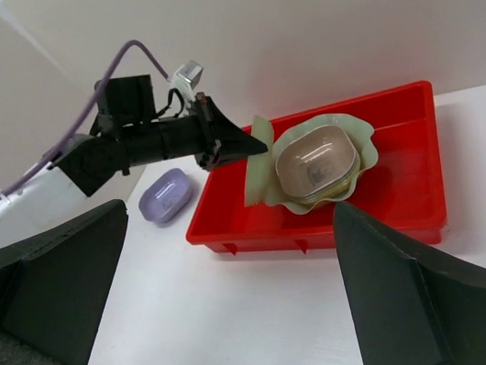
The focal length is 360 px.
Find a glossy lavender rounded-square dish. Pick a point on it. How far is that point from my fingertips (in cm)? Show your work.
Where the fingertips would meet: pixel (227, 209), depth ≈ 14.9 cm
Glossy lavender rounded-square dish: pixel (170, 193), depth ≈ 92.6 cm
Ahead = object depth - fingertip depth = 92.6 - 14.9 = 77.7 cm
Right of the fingertips ≈ -17.9 cm
Down from the fingertips ≈ 5.7 cm
Total distance = √(ahead² + right² + down²) = √(77.7² + (-17.9)² + 5.7²) = 79.9 cm
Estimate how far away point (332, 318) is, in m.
0.510
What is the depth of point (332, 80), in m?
0.716
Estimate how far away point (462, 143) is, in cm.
58.2
